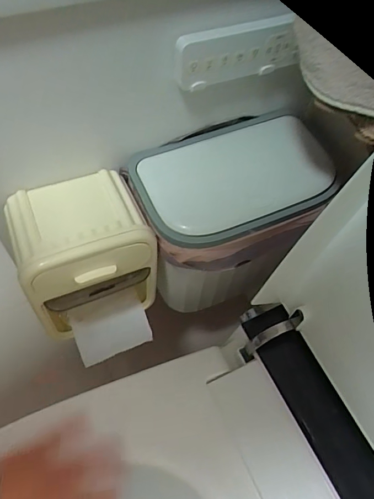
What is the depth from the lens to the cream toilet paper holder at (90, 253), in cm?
54.1
